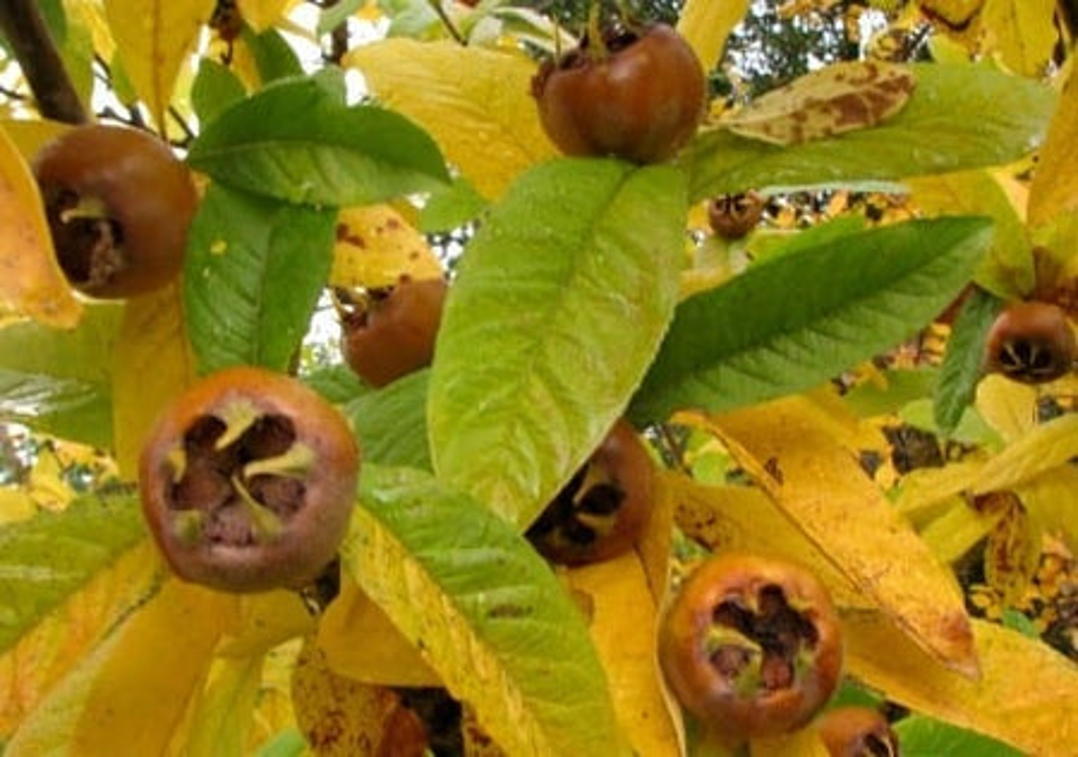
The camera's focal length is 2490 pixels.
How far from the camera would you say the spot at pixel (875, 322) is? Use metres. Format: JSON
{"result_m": 0.514}
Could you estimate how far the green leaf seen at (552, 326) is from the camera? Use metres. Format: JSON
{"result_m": 0.481}
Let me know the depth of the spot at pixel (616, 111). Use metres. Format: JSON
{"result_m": 0.520}
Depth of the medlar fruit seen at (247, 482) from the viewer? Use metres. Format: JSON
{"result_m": 0.426}
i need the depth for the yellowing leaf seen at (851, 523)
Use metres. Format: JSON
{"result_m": 0.509}
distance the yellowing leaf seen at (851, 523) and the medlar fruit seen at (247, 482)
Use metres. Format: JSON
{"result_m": 0.142}
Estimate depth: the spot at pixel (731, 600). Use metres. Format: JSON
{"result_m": 0.487}
